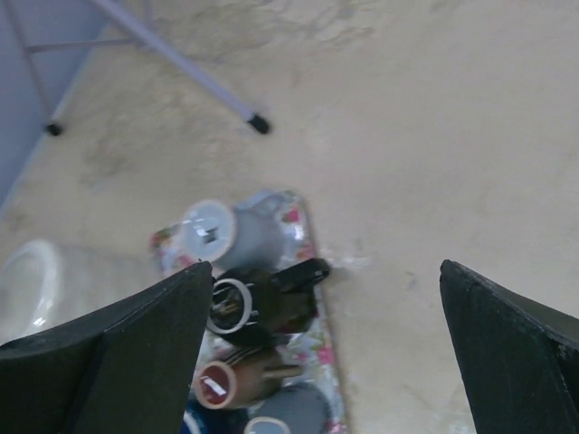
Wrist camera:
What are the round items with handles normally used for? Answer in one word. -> Drinking
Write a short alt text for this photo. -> Several mugs lie on their sides on a patterned mat, seen between two black gripper fingers.
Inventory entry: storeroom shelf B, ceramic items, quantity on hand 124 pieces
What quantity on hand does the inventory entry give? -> 124 pieces
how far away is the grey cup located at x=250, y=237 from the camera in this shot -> About 40.7 cm
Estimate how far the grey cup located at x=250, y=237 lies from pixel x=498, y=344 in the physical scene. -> About 32.7 cm
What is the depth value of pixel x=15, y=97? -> About 67.4 cm
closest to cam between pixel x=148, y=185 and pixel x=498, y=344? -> Pixel x=498, y=344
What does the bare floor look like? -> The floor is a plain, smooth beige surface with faint light reflections.
